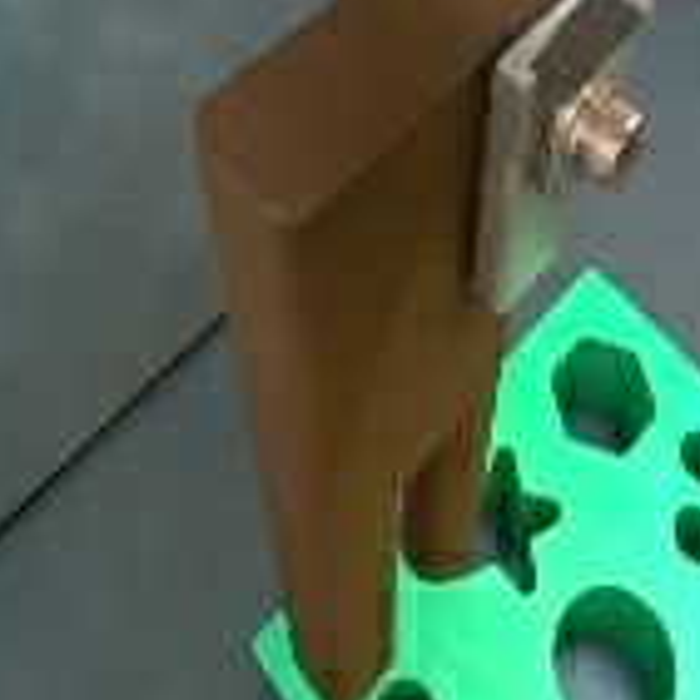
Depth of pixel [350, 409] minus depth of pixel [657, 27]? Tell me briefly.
Something like -42.5 centimeters.
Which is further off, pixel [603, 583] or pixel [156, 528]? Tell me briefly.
Pixel [156, 528] is the farther one.
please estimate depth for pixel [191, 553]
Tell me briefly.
I'd say 41.2 centimeters.
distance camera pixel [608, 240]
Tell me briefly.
It's 48.3 centimeters away.
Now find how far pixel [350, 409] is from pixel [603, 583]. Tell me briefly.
About 23.7 centimeters.
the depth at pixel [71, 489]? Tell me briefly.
Looks like 43.3 centimeters.
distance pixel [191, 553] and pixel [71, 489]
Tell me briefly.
~7.5 centimeters
